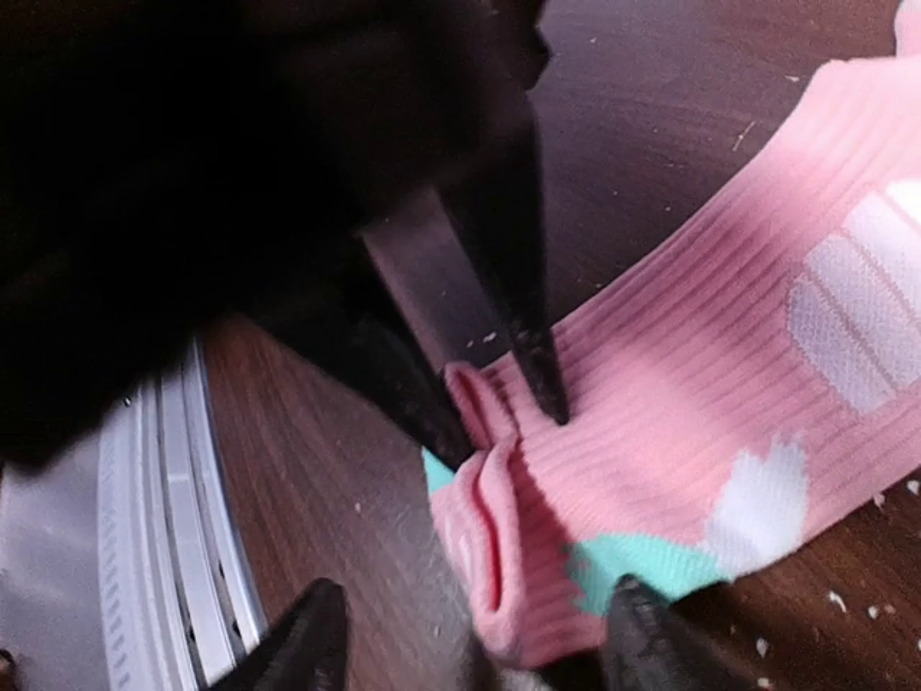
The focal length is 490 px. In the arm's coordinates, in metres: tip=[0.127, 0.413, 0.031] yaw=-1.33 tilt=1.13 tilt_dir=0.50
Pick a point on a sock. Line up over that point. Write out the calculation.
Sock: at (743, 375)
Spot straight below the gripper: (482, 605)
Offset right in the image ≈ 0.065 m
Offset up in the image ≈ 0.042 m
Image right, in the arm's axes = (cos(yaw), sin(yaw)) = (cos(-1.33), sin(-1.33)) = (0.238, -0.971)
Image up, in the arm's axes = (-sin(yaw), cos(yaw)) = (0.971, 0.238)
Move = offset right × image right + offset up × image up = 0.065 × (0.238, -0.971) + 0.042 × (0.971, 0.238) = (0.056, -0.053) m
Goal = tip + move = (0.127, 0.413) + (0.056, -0.053) = (0.183, 0.360) m
Distance to move = √(0.056² + (-0.053)²) = 0.077 m
Lined up before moving (within 0.02 m)? 0.077 ≥ 0.02, so no
